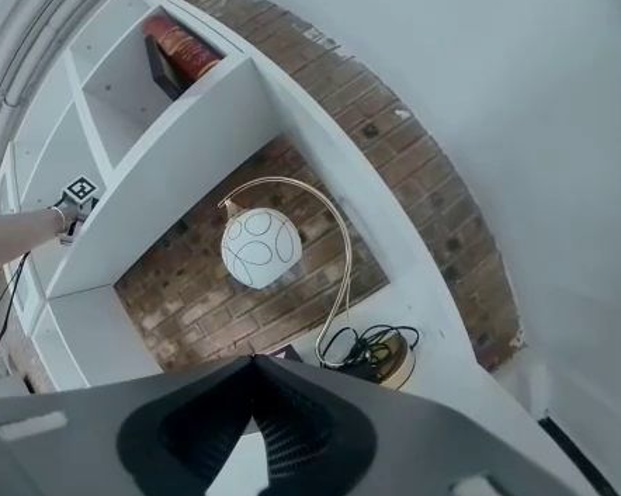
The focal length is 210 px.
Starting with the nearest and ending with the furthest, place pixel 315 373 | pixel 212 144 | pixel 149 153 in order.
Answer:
pixel 315 373 → pixel 149 153 → pixel 212 144

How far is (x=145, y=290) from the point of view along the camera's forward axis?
57.0cm

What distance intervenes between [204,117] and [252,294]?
0.443 m

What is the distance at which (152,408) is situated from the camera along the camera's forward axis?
0.042 metres

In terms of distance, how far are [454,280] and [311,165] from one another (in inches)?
18.45

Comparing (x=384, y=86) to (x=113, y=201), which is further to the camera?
(x=384, y=86)

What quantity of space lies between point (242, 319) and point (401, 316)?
410 millimetres

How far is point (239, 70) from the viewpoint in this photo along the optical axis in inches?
9.29

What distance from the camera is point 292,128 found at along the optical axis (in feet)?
1.144

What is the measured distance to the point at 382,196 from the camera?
23.2 centimetres

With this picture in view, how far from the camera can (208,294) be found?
0.564 m

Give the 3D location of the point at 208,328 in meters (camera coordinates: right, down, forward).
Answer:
(-0.304, 0.249, 0.571)

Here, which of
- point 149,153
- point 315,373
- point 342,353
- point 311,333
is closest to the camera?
point 315,373

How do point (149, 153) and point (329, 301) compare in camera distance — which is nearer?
point (149, 153)

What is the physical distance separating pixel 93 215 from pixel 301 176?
18.37 inches

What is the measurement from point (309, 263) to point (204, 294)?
0.325 metres

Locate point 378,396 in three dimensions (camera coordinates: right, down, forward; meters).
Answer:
(0.027, 0.053, 0.069)

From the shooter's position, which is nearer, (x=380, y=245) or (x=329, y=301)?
(x=380, y=245)

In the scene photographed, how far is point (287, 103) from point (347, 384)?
32.1 centimetres

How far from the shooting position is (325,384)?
0.076m

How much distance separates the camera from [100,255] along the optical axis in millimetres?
335

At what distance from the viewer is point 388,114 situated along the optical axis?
0.513m

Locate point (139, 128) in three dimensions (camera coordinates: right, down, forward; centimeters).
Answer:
(-43.0, -33.2, 40.5)
